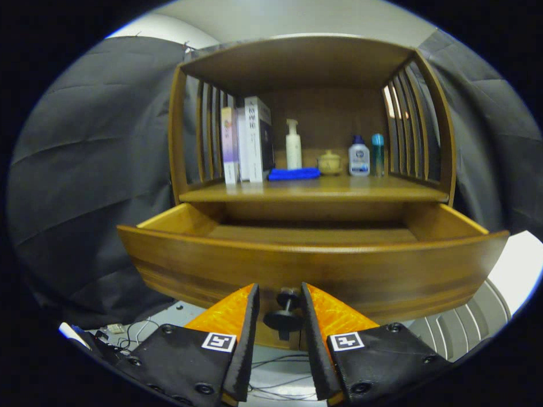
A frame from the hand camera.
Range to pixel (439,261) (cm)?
Approx. 11.6 cm

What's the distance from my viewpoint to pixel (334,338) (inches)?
Approx. 2.3 in

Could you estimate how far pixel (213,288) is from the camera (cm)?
Approx. 18.6 cm

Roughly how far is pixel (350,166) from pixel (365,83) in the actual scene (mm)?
Approx. 350 mm

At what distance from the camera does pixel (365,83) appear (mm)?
Approx. 441 mm

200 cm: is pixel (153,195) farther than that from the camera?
No

